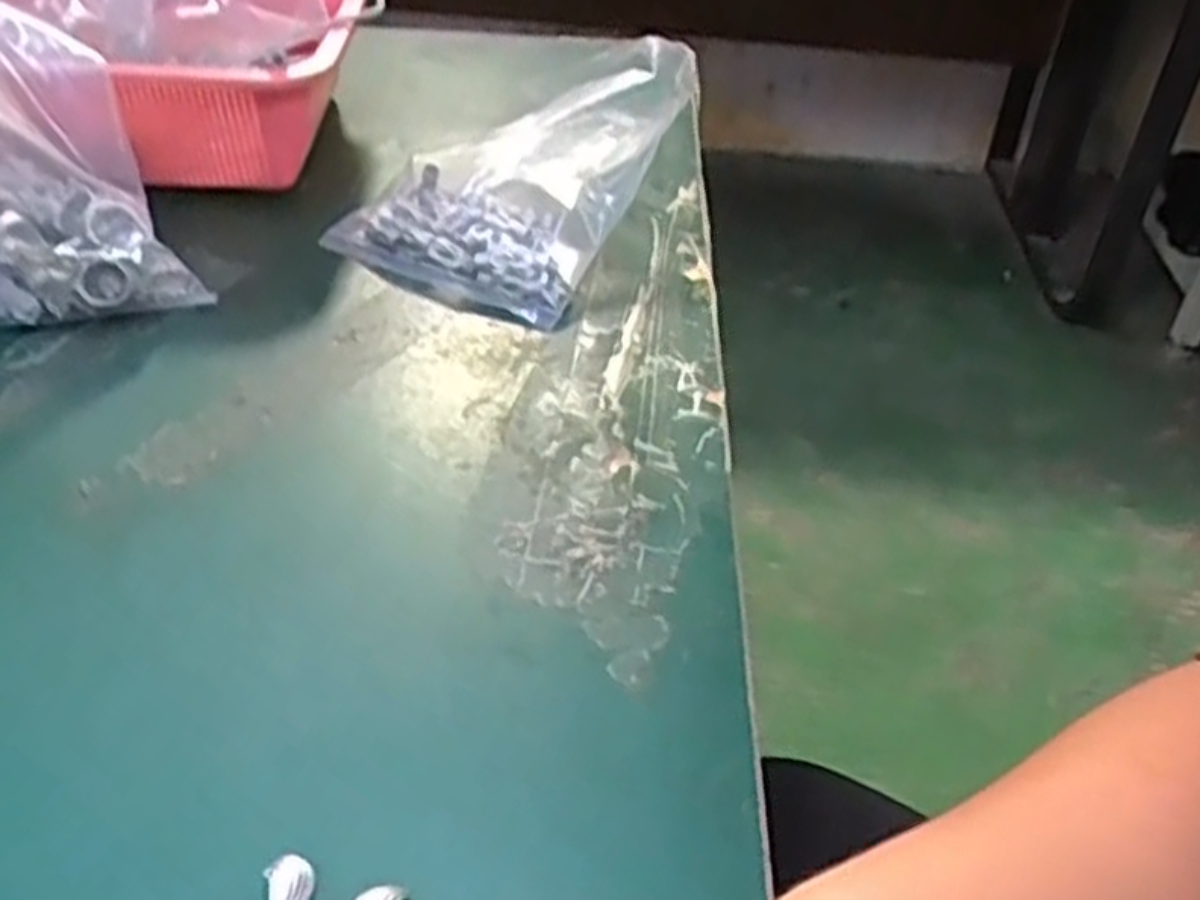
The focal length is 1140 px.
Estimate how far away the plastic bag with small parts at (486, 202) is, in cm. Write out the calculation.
Edges: (643, 37), (478, 310)
Real size ≈ 16.9 cm
Size in the image = √((643 − 478)² + (310 − 37)²) = 319 px
Distance from the camera = focal length × real size ÷ size in the image = 1140 × 16.9 ÷ 319 = 60.4 cm
